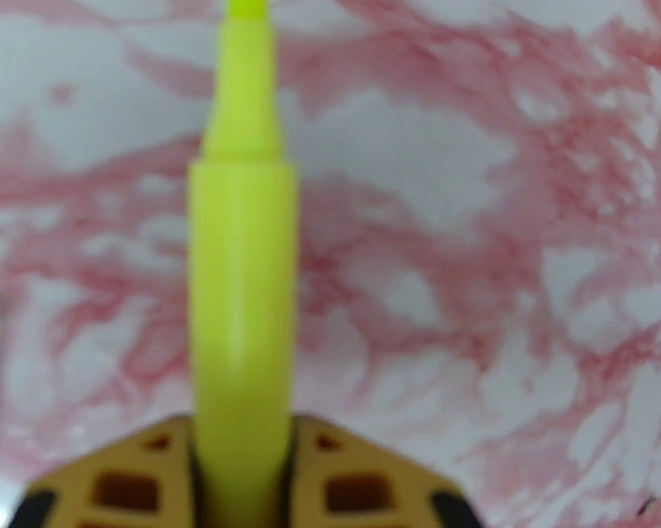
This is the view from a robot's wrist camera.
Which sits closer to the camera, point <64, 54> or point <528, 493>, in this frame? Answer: point <64, 54>
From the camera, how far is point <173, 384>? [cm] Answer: 15.9 centimeters
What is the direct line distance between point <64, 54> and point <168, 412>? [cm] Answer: 12.5 centimeters
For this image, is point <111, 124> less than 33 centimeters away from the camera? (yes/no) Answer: yes
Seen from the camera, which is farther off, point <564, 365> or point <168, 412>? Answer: point <564, 365>
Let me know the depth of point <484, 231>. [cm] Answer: 19.4 centimeters
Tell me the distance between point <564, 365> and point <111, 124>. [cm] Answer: 20.3 centimeters
